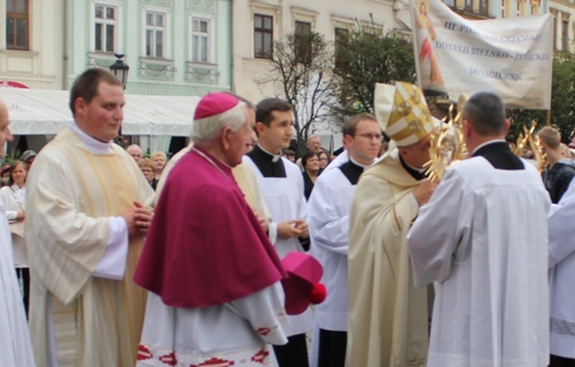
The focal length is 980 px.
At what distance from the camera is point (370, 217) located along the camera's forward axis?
18.3 ft

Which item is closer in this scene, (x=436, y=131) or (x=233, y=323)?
(x=233, y=323)

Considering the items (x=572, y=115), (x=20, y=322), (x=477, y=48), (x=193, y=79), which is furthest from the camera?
(x=572, y=115)

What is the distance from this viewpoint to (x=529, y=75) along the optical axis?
26.9ft

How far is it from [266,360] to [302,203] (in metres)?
2.12

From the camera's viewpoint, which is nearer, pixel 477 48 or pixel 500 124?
pixel 500 124

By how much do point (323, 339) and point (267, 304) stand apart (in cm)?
230

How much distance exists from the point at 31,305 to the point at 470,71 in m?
4.44

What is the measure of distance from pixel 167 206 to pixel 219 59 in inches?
1096

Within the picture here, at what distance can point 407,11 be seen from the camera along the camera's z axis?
40.7m

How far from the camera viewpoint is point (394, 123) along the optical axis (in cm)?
538

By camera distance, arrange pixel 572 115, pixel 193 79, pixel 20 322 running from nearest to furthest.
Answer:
pixel 20 322 → pixel 193 79 → pixel 572 115

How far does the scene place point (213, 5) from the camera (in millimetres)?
31500

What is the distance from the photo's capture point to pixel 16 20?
26.0 metres

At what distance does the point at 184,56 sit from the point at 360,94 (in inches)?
220

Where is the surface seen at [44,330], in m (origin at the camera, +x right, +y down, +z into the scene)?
(-1.21, 0.74, 4.89)

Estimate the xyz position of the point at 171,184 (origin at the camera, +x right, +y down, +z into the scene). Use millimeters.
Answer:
(-504, 5, 4277)

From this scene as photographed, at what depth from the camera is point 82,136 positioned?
5030 millimetres

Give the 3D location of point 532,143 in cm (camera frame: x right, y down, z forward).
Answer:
(148, -24, 594)

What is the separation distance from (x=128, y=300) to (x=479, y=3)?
43672 mm

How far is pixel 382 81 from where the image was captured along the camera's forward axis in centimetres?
3030

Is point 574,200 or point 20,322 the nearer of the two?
point 20,322

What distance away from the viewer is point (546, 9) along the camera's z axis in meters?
54.0
